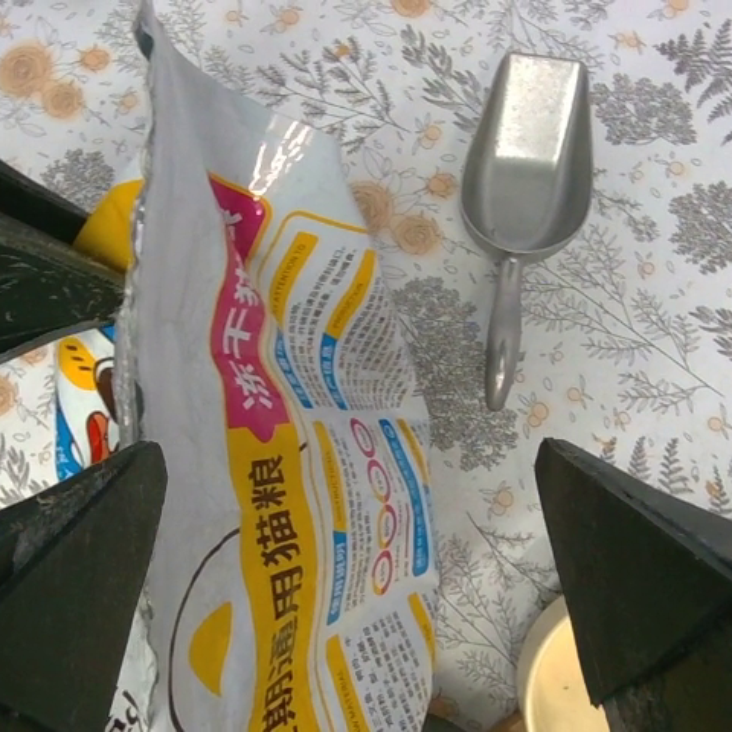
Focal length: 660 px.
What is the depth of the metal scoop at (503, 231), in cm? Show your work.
Real size ≈ 6.7 cm
Edge pixels: (466, 227), (569, 239)
Size in pixels = √((569 − 466)² + (239 − 227)²) = 104 px
Depth = focal length × real size / size in pixels = 660 × 6.7 / 104 = 42.5 cm
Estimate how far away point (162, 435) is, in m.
0.167
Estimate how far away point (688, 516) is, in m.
0.097
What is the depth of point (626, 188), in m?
0.438
